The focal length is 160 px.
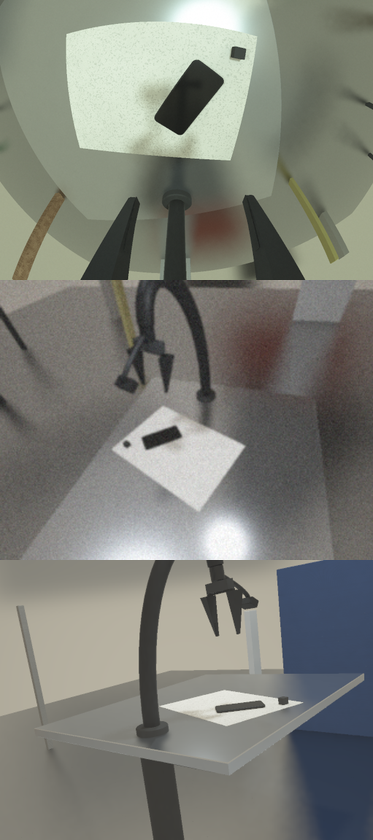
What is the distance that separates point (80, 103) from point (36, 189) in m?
2.480

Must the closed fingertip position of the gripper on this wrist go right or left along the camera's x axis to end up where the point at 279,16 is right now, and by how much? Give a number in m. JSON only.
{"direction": "right", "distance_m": 0.597}

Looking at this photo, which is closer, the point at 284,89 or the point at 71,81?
the point at 71,81

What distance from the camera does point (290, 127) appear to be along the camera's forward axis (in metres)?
1.055

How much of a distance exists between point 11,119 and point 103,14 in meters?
1.931

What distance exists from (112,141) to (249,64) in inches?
13.93

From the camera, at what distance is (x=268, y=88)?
0.292 metres

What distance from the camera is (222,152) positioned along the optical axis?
0.369 m

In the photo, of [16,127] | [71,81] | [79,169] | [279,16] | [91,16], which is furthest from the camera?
[16,127]

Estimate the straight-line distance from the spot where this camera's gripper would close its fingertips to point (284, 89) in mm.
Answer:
1119

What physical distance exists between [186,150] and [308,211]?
1.395 meters

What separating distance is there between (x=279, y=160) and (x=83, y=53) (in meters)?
1.474

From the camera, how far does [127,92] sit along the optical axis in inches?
11.56

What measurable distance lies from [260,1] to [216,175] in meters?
0.432

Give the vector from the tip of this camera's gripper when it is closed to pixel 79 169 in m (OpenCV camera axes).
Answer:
(-0.336, 0.044, 0.286)

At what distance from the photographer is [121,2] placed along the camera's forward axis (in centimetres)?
19.8

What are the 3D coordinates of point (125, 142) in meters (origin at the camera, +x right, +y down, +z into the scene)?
(-0.145, 0.005, 0.351)

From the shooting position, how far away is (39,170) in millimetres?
1278

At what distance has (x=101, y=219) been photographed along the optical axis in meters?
0.539

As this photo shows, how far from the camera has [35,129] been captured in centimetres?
32.5

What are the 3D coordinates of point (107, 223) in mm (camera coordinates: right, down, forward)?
(-1084, 1148, 1731)

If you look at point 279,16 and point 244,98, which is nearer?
point 244,98

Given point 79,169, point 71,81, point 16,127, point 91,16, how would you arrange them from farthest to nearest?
point 16,127 > point 79,169 > point 71,81 > point 91,16

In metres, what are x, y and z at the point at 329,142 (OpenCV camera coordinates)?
(1.481, 0.027, 1.136)

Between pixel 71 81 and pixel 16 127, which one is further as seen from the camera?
pixel 16 127

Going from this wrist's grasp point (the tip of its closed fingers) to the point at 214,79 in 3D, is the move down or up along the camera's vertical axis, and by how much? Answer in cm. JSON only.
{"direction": "up", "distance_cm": 16.3}

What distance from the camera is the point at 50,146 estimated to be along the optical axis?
0.356 m
